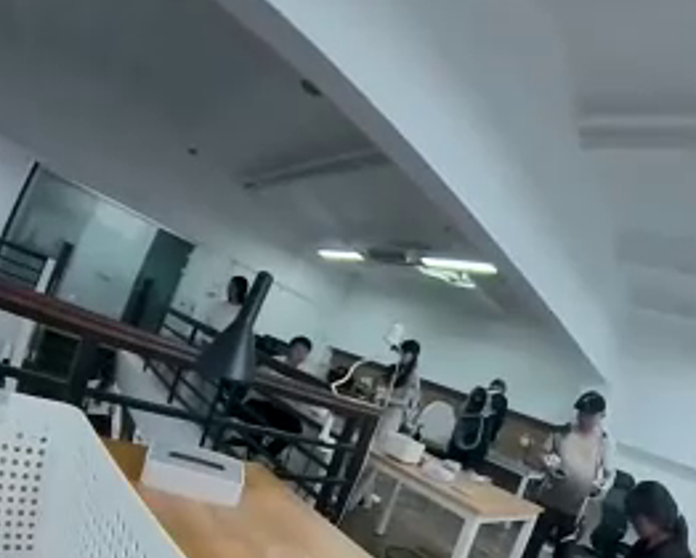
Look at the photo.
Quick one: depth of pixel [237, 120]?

Maybe 501.9 cm.

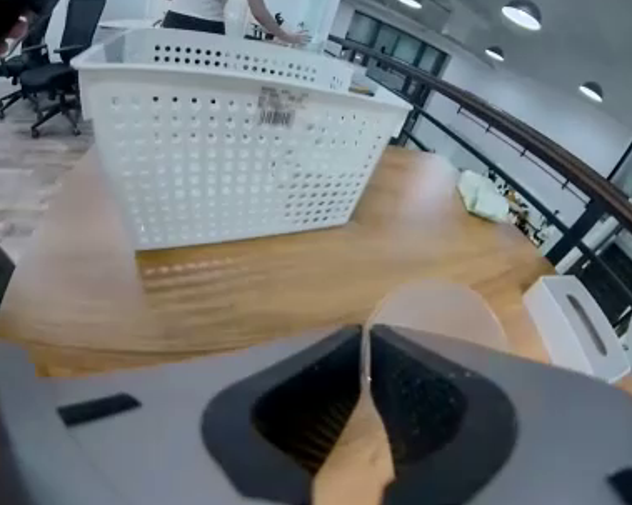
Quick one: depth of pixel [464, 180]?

Maybe 59.8 cm.

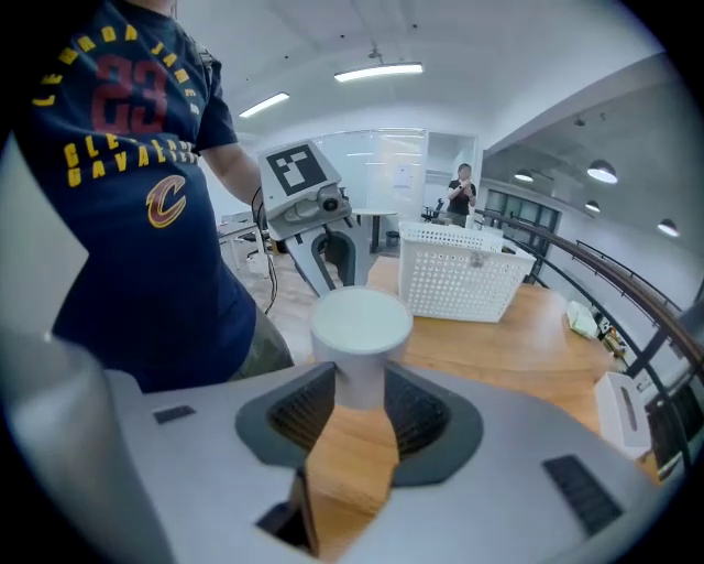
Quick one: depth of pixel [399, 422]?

Maybe 8.0 cm.

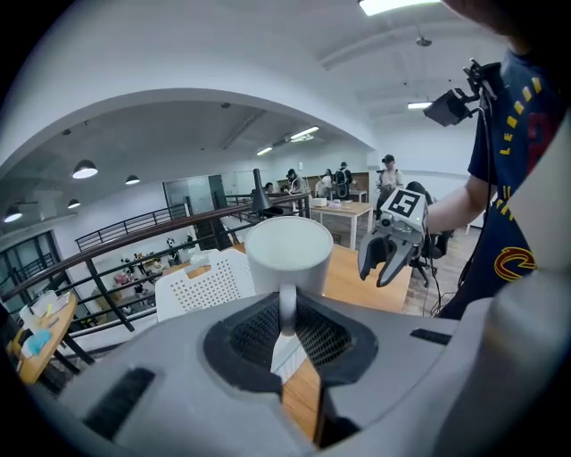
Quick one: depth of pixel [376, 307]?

Maybe 36.8 cm.

